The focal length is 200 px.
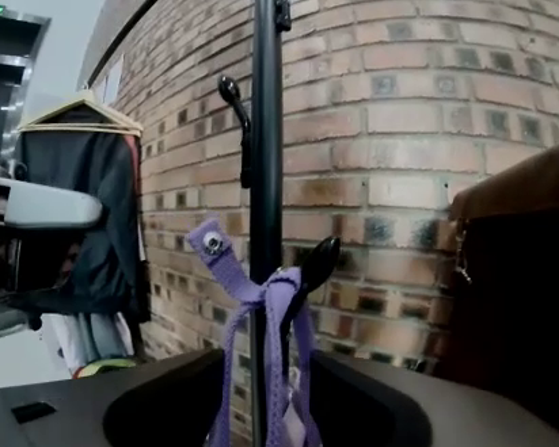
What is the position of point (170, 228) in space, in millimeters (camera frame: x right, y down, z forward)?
(-333, 9, 580)

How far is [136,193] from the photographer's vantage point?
628 millimetres

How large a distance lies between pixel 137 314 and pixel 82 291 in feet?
0.74

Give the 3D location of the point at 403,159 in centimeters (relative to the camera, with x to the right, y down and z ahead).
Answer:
(19.9, -10.7, 30.4)

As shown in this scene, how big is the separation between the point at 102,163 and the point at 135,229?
26.2 centimetres

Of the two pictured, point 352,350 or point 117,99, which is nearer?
point 352,350

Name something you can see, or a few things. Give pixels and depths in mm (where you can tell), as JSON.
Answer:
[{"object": "wooden hanger", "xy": [82, 128]}, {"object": "pole", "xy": [267, 106], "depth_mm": 146}, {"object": "low black hook", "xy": [318, 262]}]

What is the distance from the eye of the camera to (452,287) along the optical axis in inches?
10.62

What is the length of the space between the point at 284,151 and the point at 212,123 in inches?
8.90

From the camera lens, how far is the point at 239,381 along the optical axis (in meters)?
0.48

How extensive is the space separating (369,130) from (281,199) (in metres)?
0.27

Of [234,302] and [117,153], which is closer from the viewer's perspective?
[234,302]

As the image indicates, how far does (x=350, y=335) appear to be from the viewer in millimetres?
347

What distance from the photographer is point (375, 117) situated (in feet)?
1.05

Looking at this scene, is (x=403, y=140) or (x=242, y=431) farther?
(x=242, y=431)

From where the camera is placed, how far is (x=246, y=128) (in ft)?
0.53

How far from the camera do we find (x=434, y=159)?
0.927 feet

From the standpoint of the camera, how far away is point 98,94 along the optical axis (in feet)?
3.14
